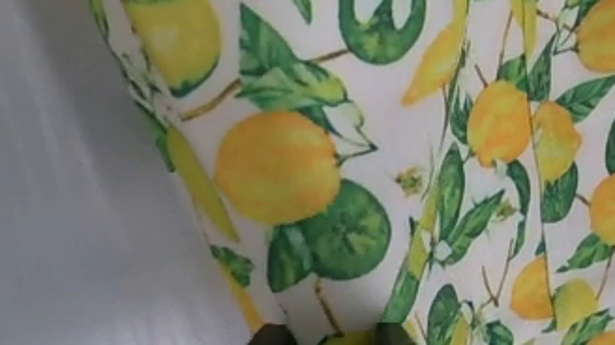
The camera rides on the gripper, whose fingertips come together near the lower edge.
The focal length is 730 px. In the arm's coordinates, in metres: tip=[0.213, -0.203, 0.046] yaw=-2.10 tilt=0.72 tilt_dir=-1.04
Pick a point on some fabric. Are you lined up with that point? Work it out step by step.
Fabric: at (542, 83)
Spot straight below the gripper: (328, 335)
Offset right in the picture ≈ 0.063 m
Offset up in the picture ≈ 0.049 m
Picture right, in the arm's axes = (cos(yaw), sin(yaw)) = (cos(-2.10), sin(-2.10)) = (-0.505, -0.863)
Picture up, in the arm's axes = (-sin(yaw), cos(yaw)) = (0.863, -0.505)
Move = offset right * picture right + offset up * picture up = 0.063 * (-0.505, -0.863) + 0.049 * (0.863, -0.505) = (0.010, -0.079) m
New position = tip + move = (0.213, -0.203) + (0.010, -0.079) = (0.223, -0.282) m
Distance to move = sqrt(0.010^2 + (-0.079)^2) = 0.080 m
Lined up (within 0.02 m)? 0.080 >= 0.02, so no
